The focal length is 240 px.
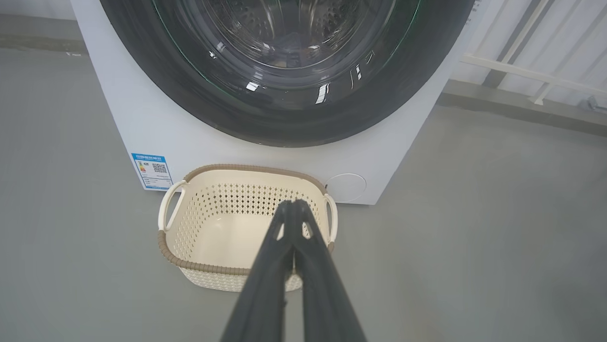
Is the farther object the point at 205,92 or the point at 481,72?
the point at 481,72

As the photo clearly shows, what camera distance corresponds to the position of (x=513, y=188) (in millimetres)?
836

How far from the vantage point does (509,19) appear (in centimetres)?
114.0

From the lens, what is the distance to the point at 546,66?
1.263 meters

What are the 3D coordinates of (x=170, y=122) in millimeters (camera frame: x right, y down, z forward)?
(-244, -89, 430)

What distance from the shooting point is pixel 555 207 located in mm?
799

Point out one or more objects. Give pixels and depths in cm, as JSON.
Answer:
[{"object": "basket", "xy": [241, 168], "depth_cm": 50.0}]

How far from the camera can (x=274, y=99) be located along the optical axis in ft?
1.318

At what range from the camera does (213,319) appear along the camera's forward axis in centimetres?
41.8

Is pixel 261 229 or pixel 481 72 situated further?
pixel 481 72

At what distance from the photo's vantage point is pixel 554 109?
134.5 cm

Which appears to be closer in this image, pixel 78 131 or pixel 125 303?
pixel 125 303

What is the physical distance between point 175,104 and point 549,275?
94.3 centimetres

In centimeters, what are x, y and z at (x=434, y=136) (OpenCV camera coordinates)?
(55.3, -14.5, 101.3)

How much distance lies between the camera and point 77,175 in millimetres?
572

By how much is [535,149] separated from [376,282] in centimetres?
114.9

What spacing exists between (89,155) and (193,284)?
1.590ft

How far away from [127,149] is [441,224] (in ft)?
2.538
